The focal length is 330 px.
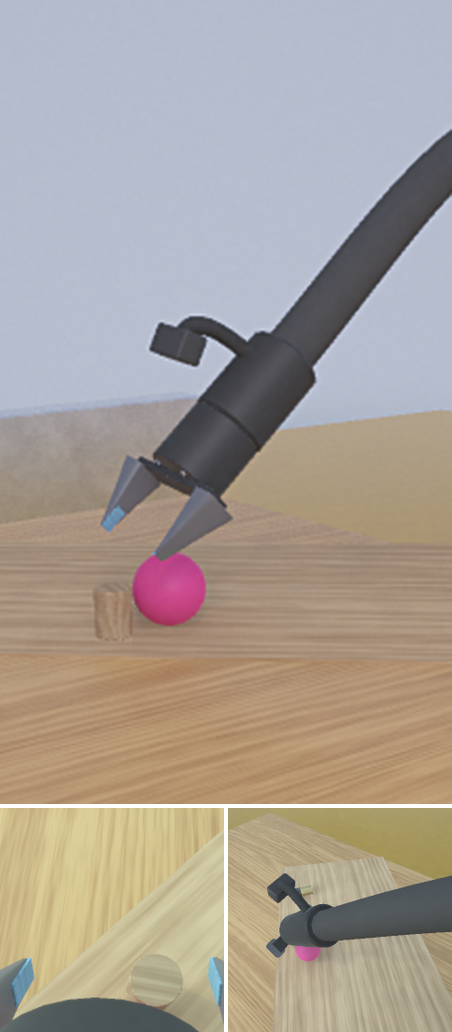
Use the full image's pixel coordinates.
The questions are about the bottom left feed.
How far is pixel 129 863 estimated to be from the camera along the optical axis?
0.24m

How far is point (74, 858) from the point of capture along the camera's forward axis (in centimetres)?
24.5

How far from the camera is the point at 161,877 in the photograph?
0.790 feet

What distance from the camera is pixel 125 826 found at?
10.16 inches

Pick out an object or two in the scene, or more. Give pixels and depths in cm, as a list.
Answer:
- cylinder (154, 982): 17.0 cm

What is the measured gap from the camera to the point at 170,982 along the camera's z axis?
0.17 meters
